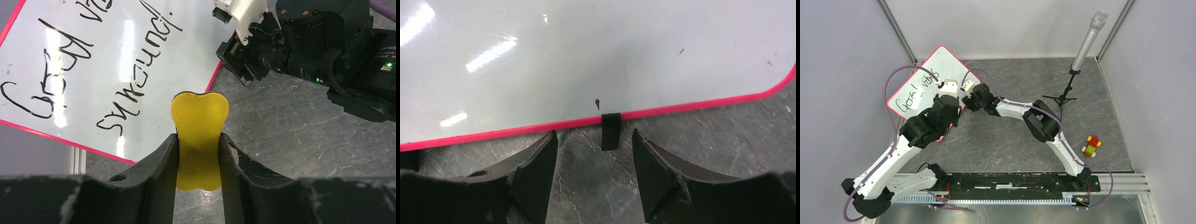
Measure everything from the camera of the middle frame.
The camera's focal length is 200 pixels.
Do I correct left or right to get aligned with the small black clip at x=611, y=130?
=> right
